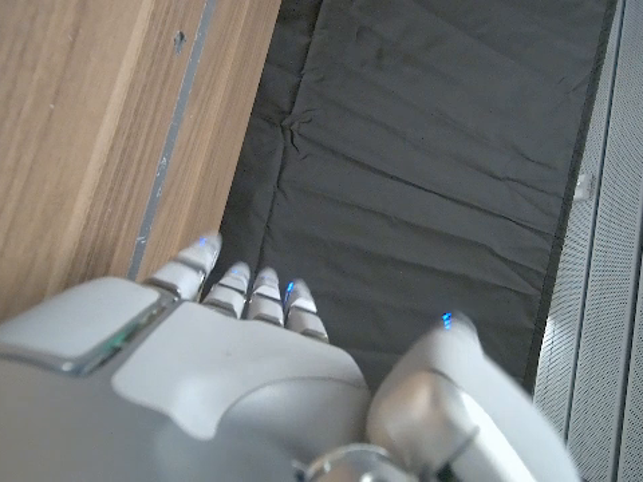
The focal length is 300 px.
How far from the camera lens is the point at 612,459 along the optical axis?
1143 millimetres

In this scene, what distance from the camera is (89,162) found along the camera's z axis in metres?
0.165

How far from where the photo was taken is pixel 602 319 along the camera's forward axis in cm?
131.7

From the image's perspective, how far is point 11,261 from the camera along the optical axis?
0.132 m

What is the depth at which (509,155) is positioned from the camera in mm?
785

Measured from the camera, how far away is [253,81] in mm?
485

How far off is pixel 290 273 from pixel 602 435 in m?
1.502

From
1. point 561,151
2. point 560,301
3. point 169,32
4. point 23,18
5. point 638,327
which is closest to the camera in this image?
point 23,18

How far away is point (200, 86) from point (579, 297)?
1828mm

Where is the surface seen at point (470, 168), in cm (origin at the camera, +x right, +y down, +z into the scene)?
(38.1, -17.2, 76.1)

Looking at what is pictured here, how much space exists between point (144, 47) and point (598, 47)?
114.3 cm

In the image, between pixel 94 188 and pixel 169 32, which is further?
pixel 169 32

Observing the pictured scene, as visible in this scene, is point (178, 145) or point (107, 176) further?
point (178, 145)

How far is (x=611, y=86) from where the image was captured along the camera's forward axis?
156.7cm

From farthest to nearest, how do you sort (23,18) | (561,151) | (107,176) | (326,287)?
(561,151), (326,287), (107,176), (23,18)

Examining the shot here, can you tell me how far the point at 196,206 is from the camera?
1.179 feet

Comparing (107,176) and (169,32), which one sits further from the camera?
(169,32)

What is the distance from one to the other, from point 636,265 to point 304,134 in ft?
5.015

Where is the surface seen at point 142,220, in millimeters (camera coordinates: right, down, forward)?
(-143, -15, 238)

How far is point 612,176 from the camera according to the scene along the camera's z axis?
143.8cm

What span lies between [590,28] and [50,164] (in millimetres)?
1205

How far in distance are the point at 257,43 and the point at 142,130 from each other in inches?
12.91

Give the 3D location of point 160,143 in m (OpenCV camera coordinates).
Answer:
(-0.128, -0.071, 0.237)
